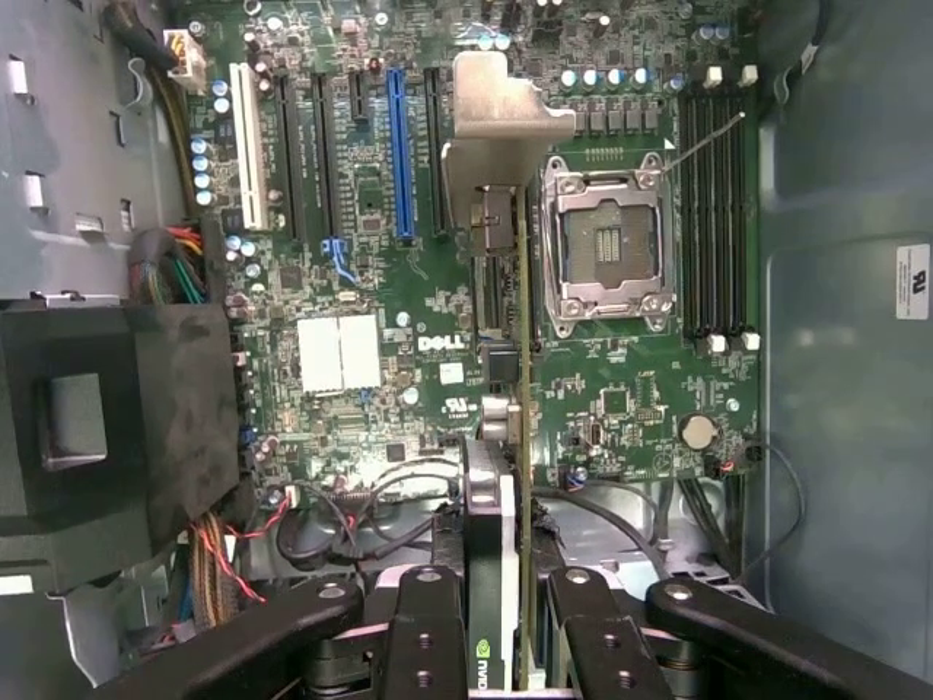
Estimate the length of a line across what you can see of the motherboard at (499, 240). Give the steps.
True size ≈ 30.4 cm
Edge pixels: (226, 244), (757, 237)
Size in the image = sqrt((757 - 226)^2 + (244 - 237)^2) = 531 px
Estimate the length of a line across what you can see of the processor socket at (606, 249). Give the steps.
True size ≈ 8.2 cm
Edge pixels: (603, 173), (610, 317)
Size in the image = sqrt((610 - 603)^2 + (317 - 173)^2) = 144 px
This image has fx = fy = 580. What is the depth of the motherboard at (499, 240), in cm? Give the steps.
Depth = focal length * true size / size in the image = 580 * 30.4 / 531 = 33.2 cm
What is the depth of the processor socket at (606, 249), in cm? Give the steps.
Depth = focal length * true size / size in the image = 580 * 8.2 / 144 = 33.0 cm
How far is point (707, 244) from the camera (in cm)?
33.3
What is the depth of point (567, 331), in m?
0.336
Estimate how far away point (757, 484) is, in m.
0.353
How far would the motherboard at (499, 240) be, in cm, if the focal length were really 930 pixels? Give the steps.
Depth = focal length * true size / size in the image = 930 * 30.4 / 531 = 53.2 cm
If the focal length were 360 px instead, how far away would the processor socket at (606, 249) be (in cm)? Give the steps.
Depth = focal length * true size / size in the image = 360 * 8.2 / 144 = 20.5 cm
